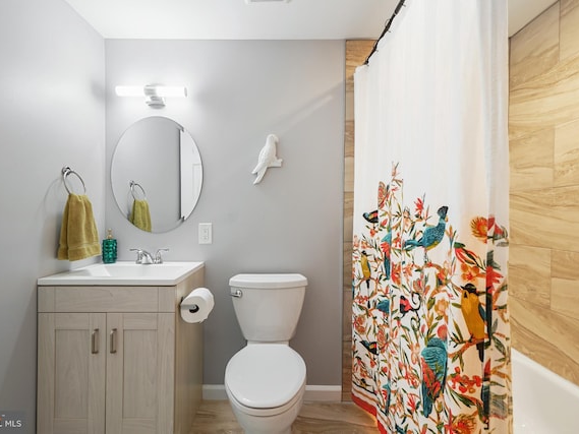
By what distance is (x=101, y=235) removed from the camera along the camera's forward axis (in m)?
2.26

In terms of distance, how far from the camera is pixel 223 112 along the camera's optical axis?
2310 mm

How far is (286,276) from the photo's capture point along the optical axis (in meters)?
2.18

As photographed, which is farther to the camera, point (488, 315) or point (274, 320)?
point (274, 320)

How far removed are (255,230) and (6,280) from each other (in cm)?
132

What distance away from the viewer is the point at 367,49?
7.57 feet

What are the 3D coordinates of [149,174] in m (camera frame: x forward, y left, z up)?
(2.29, 0.93, 0.28)

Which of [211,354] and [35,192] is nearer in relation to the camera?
[35,192]

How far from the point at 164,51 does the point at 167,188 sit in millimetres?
909

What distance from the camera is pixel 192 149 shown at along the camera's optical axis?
7.54 feet

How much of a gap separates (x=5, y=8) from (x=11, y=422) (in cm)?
177

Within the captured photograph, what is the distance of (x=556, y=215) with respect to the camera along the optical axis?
166 cm

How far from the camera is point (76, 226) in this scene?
5.89 feet

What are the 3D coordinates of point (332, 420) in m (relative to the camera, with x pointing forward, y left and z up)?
(2.10, -0.26, -1.22)

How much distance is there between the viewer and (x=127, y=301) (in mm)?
1642

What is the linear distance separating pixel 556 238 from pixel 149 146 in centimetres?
234

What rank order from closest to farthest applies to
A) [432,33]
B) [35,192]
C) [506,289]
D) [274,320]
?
[506,289], [432,33], [35,192], [274,320]

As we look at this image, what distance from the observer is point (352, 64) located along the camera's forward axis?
2.31 meters

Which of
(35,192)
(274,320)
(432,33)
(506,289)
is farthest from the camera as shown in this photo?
(274,320)

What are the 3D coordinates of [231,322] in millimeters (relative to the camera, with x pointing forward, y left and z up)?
(2315, 388, -706)

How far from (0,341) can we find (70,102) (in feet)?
4.11

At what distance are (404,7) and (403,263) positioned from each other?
1.06 metres

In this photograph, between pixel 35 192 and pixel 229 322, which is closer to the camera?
pixel 35 192
